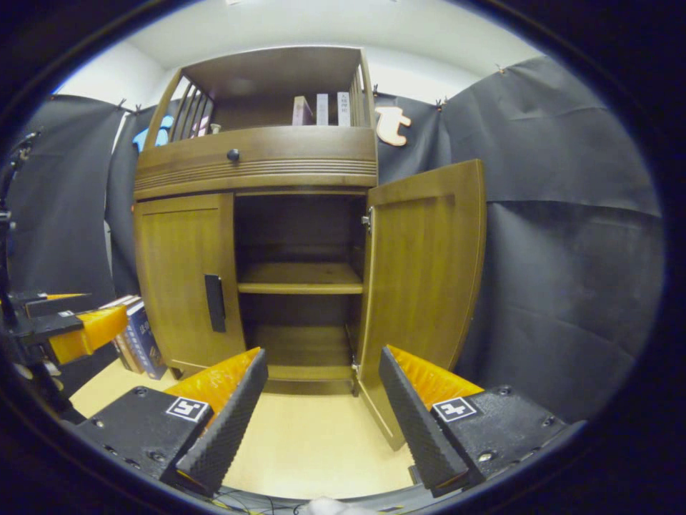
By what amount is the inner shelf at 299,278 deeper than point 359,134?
113 millimetres
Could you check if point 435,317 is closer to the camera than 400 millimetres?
yes
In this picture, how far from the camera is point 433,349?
232 millimetres
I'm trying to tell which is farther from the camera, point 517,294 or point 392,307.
point 517,294
